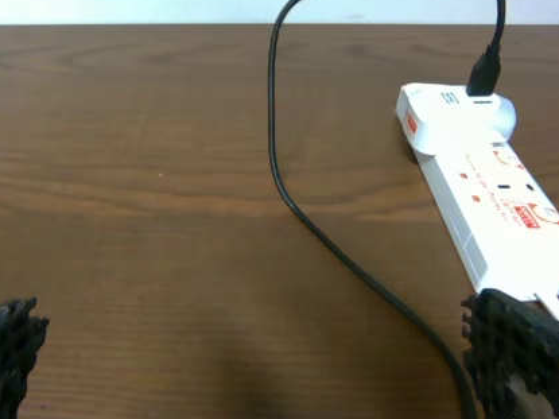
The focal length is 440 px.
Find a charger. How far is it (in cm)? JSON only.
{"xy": [524, 258], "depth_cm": 23.4}
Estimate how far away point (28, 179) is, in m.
0.336
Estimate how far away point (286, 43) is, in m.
0.513
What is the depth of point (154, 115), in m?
0.401
